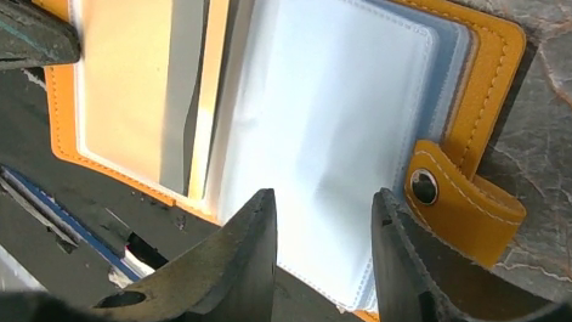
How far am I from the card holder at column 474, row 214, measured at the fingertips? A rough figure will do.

The card holder at column 474, row 214 is 4 centimetres away.

